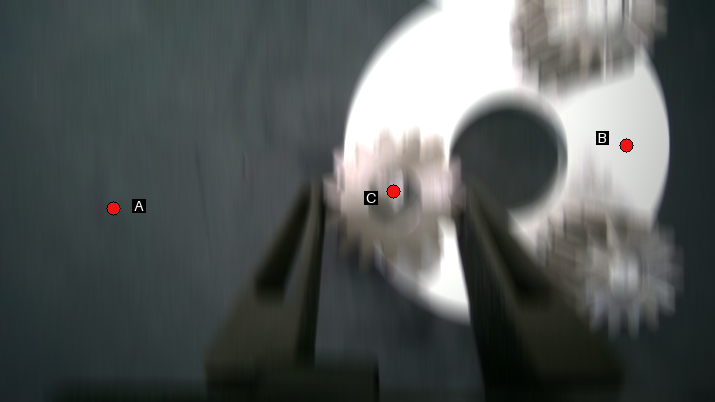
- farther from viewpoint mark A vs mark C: mark A
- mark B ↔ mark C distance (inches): 4
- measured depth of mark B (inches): 6
